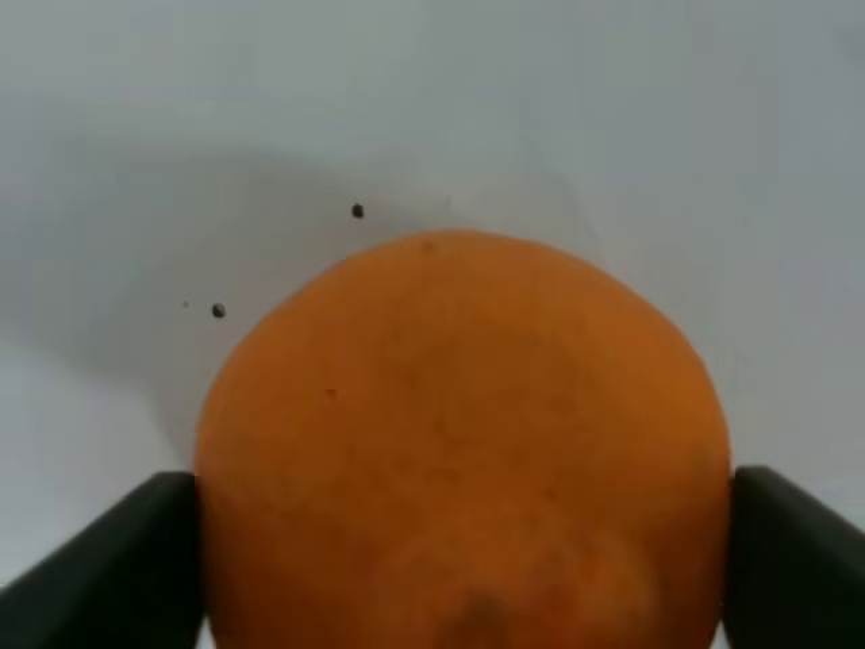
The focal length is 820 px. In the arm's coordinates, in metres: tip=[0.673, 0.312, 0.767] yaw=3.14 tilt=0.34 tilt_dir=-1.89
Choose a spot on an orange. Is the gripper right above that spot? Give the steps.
Orange: pixel (460, 391)
Spot straight below the gripper: (462, 529)
Error right in the image ≈ -0.001 m
Error up in the image ≈ 0.022 m
Image right, in the arm's axes = (cos(yaw), sin(yaw)) = (cos(3.14), sin(3.14)) = (-1.000, 0.002)
Image up, in the arm's axes = (-sin(yaw), cos(yaw)) = (-0.002, -1.000)
Move = error right · image right + error up · image up = -0.001 · (-1.000, 0.002) + 0.022 · (-0.002, -1.000) = (0.001, -0.022) m
Goal = tip + move = (0.673, 0.312) + (0.001, -0.022) = (0.674, 0.290) m
Distance to move = √(0.001² + (-0.022)²) = 0.022 m
Lined up (within 0.02 m)? 0.022 ≥ 0.02, so no
